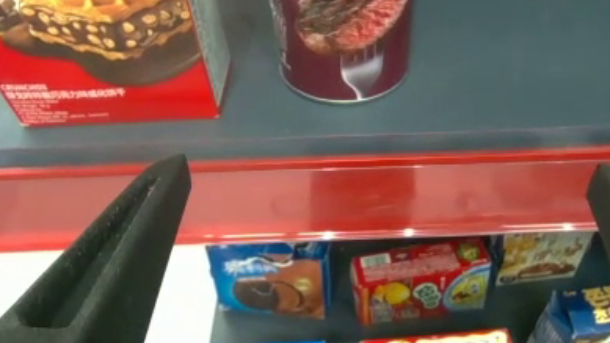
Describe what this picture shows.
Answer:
Black gripper fingers are in front of store-style shelves, with a red box and a maroon can above a red strip and several colourful packaged boxes below it.
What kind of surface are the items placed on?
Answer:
They are on dark grey shelves, with a shiny red strip along the front edge of the upper one.
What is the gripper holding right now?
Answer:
Nothing visible
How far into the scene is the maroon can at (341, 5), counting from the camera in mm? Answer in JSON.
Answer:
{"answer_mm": 200}
